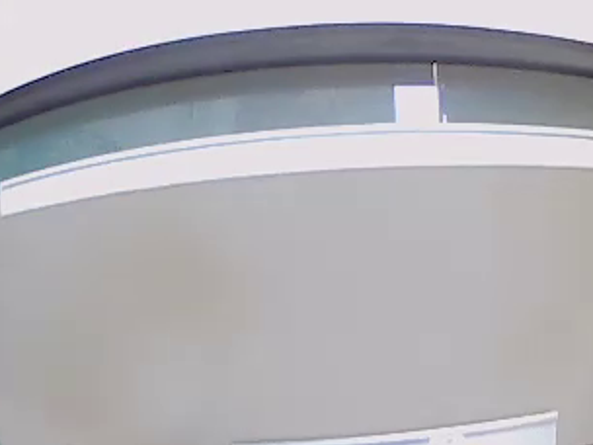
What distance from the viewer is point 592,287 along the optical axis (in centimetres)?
45.4

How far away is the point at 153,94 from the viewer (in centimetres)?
45.0

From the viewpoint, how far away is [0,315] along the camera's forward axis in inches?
18.33

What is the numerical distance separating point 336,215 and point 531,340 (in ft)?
0.690

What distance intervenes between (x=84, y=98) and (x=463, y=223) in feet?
1.171

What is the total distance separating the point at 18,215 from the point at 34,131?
0.083m

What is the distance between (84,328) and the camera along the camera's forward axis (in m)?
0.465

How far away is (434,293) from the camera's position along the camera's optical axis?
45.6 centimetres

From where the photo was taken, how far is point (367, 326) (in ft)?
1.511

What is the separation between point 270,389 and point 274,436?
4.8 centimetres

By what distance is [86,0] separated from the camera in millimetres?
429

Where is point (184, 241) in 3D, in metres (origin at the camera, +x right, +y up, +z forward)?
(-0.095, -0.013, 0.453)

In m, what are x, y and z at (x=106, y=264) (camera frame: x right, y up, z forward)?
(-0.174, -0.031, 0.456)

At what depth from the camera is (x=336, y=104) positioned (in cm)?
45.2

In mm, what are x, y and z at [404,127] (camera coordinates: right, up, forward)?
(85, 78, 438)

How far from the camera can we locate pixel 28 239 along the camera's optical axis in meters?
0.454

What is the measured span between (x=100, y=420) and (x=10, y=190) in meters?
0.251

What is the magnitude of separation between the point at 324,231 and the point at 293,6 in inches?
7.85
